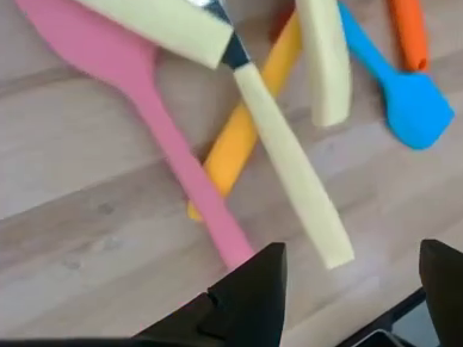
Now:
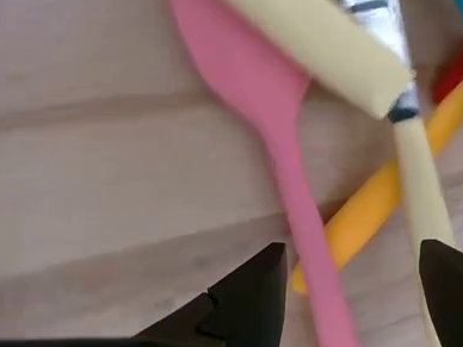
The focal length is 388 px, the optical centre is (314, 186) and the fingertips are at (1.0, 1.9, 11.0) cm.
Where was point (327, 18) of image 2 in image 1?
out of view
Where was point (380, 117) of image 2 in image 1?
[214, 67]
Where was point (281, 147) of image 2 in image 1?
[147, 103]
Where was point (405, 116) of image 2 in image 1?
[240, 63]
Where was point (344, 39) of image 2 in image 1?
[164, 6]
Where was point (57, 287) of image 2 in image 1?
out of view
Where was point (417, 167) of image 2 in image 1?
[260, 104]
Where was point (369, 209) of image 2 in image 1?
[235, 145]
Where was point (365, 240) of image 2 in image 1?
[239, 171]
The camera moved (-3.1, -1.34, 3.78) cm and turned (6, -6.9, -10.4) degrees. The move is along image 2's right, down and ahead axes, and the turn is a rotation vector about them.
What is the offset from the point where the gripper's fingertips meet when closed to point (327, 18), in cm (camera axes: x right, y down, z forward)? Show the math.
Match in image 1: out of view, so can't triangulate
Depth ≈ 9.8 cm
Right of the camera = (x - centre x) × depth / focal length = (327 - 314) × 9.8 / 388 = 0.3 cm
Down from the camera = (y - centre y) × depth / focal length = (18 - 186) × 9.8 / 388 = -4.2 cm
From the fingertips = (right, down, depth) - fingertips = (0.3, -4.2, 9.8) - (1.0, 1.9, 11.0) = (-0.7, -6.1, -1.2) cm
Between the fingers? no
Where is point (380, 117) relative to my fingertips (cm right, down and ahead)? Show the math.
Match in image 1: (214, 67)
Lens distortion: small
Without the rotation = (214, 67) rotated by (-6, 6.9, 10.4) degrees = (283, 101)
Disparity in x = 283 - 380 = -97 px
Pixels from centre = 283 - 314 = -31 px
Depth = (focal length × move right - pixels from centre × move ahead) / disparity = (388 × (-3.1) - (-31) × 3.78) / (-97) = (-1202.8 - (-117.18)) / (-97) = -1085.62 / (-97) = 11.2 cm
Right of the camera = (x - centre x) × depth / focal length = (380 - 314) × 11.2 / 388 = 1.9 cm
Down from the camera = (y - centre y) × depth / focal length = (117 - 186) × 11.2 / 388 = -2.0 cm
From the fingertips = (right, down, depth) - fingertips = (1.9, -2.0, 11.2) - (1.0, 1.9, 11.0) = (0.9, -3.9, 0.2) cm
Between the fingers? no
